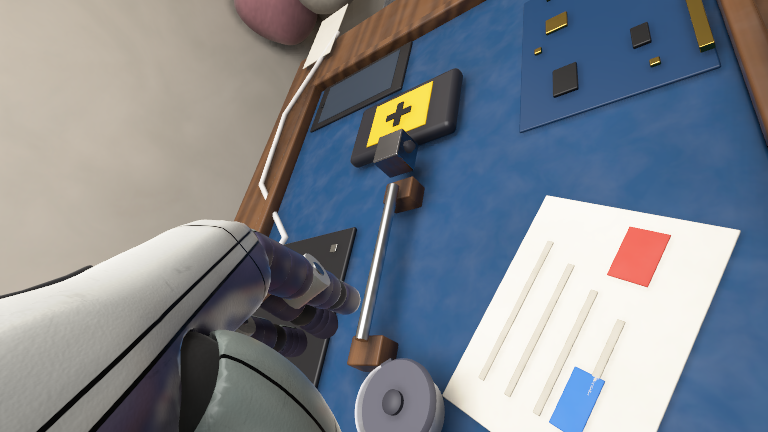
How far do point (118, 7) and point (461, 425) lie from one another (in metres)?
1.68

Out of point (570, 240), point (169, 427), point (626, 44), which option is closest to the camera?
point (169, 427)

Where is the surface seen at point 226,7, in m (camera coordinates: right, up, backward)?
(-0.665, 0.881, -1.798)

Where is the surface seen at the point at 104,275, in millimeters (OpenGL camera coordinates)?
(-50, -11, -77)

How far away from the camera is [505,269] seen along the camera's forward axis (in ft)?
1.75

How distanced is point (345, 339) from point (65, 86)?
1.24 m

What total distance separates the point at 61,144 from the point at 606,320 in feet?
4.77

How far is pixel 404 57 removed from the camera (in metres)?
0.97

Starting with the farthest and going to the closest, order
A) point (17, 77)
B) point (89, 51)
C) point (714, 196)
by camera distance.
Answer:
point (89, 51) > point (17, 77) > point (714, 196)

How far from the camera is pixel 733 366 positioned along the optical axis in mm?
349

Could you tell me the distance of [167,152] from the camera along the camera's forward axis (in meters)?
1.48

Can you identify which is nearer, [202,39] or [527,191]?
[527,191]

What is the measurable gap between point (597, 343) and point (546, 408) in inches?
3.21

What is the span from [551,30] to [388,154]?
0.33m

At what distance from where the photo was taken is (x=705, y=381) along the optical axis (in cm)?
35.6

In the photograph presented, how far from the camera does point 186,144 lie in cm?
153.9

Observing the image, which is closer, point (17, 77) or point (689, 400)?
point (689, 400)

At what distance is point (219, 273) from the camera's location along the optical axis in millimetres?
96

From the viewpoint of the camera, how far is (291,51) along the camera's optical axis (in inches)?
80.44

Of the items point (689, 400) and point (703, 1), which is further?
point (703, 1)

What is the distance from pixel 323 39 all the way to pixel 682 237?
1253mm

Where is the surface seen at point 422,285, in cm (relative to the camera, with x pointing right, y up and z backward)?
(5.5, -9.9, -60.5)

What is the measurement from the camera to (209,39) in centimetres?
170.2
